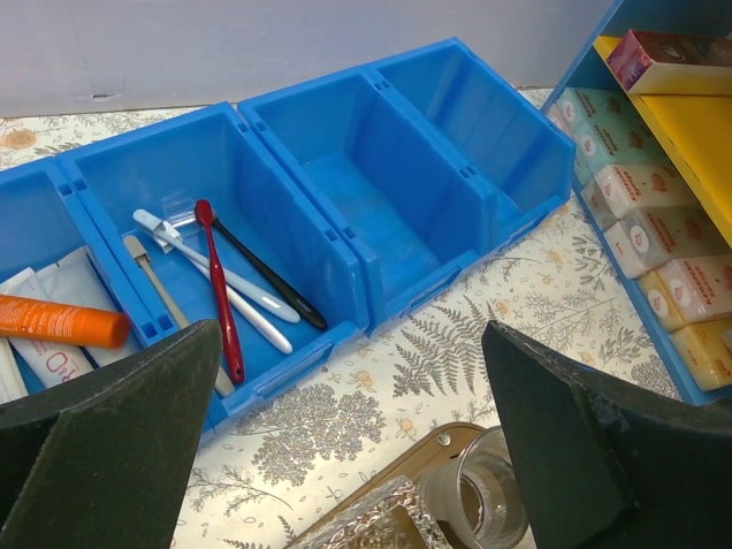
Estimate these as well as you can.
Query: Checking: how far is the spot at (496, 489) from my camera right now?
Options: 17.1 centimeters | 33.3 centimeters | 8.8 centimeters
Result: 33.3 centimeters
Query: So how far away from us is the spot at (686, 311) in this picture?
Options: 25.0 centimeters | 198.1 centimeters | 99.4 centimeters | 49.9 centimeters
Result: 49.9 centimeters
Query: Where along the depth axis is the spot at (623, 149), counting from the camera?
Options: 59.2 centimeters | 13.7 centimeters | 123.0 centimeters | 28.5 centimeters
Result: 59.2 centimeters
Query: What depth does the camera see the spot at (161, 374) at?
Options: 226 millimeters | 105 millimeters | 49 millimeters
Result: 105 millimeters
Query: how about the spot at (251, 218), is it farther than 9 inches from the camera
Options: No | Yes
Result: Yes
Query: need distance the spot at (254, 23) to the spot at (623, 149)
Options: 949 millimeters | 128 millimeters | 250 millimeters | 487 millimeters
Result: 487 millimeters
